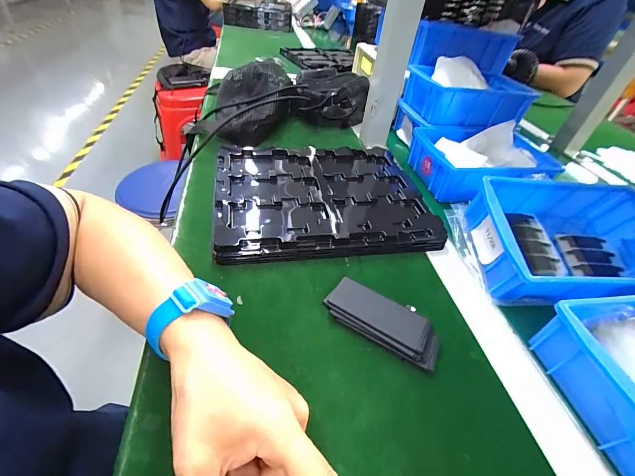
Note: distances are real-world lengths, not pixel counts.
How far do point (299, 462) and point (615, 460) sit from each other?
0.250m

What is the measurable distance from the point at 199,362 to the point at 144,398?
3.09 inches

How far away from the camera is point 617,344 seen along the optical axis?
0.893 ft

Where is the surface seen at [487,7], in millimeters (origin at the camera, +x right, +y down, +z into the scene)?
(325, -442, 579)

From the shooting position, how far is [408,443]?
0.226m

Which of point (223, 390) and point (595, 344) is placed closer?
point (223, 390)

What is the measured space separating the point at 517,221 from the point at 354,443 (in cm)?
31.9

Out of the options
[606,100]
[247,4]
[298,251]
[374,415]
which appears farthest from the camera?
[247,4]

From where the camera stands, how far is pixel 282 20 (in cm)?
124.6

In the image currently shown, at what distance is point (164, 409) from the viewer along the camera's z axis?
8.57 inches

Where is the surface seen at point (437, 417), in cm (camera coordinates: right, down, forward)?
(9.6, 14.3, 24.2)

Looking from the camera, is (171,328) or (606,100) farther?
(606,100)

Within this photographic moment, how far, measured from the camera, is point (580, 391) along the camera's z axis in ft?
0.822

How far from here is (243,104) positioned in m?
0.515

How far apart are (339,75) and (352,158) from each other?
352mm

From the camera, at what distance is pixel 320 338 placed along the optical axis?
0.912 ft

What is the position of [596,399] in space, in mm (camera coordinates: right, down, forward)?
(219, 126, 236)

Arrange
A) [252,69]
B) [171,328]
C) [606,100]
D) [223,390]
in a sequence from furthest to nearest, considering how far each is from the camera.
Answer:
[606,100], [252,69], [171,328], [223,390]

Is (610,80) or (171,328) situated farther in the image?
(610,80)

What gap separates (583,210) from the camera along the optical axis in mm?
398

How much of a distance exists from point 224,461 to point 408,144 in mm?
568

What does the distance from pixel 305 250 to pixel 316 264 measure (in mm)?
21

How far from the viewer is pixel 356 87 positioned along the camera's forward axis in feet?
1.942
